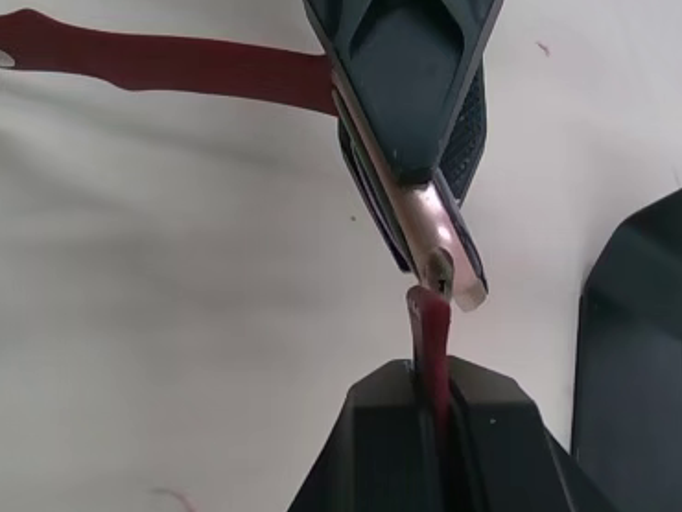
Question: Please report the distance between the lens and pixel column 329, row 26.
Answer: about 9.4 centimeters

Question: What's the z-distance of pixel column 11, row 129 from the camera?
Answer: about 16.5 centimeters

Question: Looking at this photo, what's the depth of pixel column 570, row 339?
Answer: about 24.1 centimeters

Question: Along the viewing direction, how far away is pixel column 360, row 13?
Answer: about 9.3 centimeters

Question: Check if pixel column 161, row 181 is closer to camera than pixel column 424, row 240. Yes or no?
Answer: no

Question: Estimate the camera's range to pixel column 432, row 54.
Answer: about 9.3 centimeters

